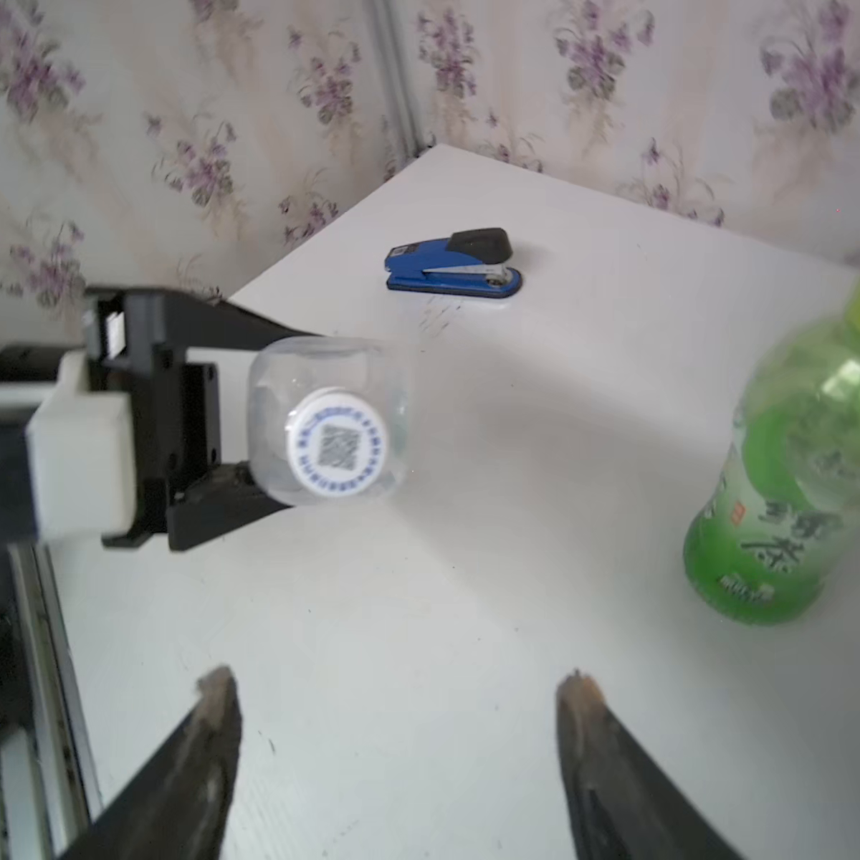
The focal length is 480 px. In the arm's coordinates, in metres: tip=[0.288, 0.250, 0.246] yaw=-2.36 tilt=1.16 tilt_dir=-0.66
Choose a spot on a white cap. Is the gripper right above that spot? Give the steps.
White cap: at (339, 434)
Going straight down, the gripper lands at: (511, 798)
Gap right in the image ~ -0.019 m
Gap up in the image ~ 0.071 m
Image right, in the arm's axes = (cos(yaw), sin(yaw)) = (cos(-2.36), sin(-2.36)) = (-0.710, -0.704)
Image up, in the arm's axes = (-sin(yaw), cos(yaw)) = (0.704, -0.710)
Move = gap right * image right + gap up * image up = -0.019 * (-0.710, -0.704) + 0.071 * (0.704, -0.710) = (0.063, -0.037) m
New position = tip + move = (0.288, 0.250) + (0.063, -0.037) = (0.351, 0.213) m
Length of the move = sqrt(0.063**2 + (-0.037)**2) = 0.073 m
Lined up (within 0.02 m)? 0.073 >= 0.02, so no
